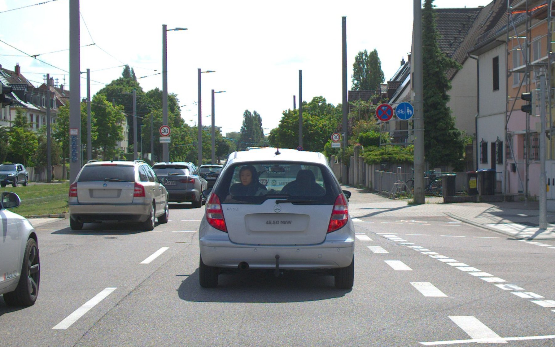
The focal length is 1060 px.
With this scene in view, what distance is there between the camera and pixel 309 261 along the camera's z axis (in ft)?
36.2

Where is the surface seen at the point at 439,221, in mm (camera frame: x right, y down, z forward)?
(4112, 1206, 26893)

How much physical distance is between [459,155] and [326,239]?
40.0 metres

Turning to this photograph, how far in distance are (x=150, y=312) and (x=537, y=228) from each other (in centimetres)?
1572

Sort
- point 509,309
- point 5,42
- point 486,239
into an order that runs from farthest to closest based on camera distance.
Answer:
1. point 5,42
2. point 486,239
3. point 509,309

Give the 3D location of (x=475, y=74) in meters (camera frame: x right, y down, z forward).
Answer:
(10.80, -5.35, 57.93)

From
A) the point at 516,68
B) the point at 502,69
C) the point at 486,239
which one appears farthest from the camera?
the point at 502,69

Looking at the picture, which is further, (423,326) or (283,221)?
(283,221)

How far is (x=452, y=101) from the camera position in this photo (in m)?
49.5

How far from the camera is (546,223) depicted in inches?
1006

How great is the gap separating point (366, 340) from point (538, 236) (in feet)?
47.5

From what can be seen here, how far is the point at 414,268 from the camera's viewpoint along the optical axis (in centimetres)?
1439

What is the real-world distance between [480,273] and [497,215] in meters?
14.6

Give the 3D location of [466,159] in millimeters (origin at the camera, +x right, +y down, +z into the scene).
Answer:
(8989, -682, 50339)

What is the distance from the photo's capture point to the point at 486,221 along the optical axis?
86.9ft

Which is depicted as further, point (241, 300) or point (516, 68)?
point (516, 68)

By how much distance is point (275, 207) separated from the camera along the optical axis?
11122 mm

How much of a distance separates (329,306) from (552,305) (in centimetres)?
228

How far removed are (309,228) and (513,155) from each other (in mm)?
31511

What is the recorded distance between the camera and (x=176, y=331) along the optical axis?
8.84 metres

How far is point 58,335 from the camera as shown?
8.46 m

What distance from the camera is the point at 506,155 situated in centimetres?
4272

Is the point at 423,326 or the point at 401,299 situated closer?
the point at 423,326
